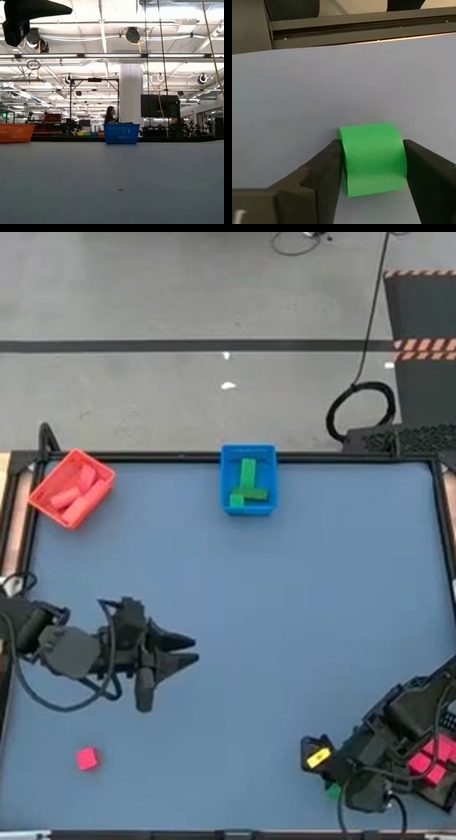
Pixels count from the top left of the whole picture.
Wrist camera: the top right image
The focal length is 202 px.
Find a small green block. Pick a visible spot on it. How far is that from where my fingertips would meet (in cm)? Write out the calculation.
Where the fingertips would meet: at (371, 147), depth: about 10.9 cm
Small green block: at (371, 158), depth: about 9.5 cm
Ahead = object depth - fingertip depth = 9.5 - 10.9 = -1.4 cm
Right of the fingertips: about -0.1 cm
Down from the fingertips: about 0.3 cm
Total distance = sqrt(ahead^2 + right^2 + down^2) = sqrt((-1.4)^2 + (-0.1)^2 + 0.3^2) = 1.4 cm
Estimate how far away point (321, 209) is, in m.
0.063
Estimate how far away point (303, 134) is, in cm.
11.4
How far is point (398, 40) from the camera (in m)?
0.136
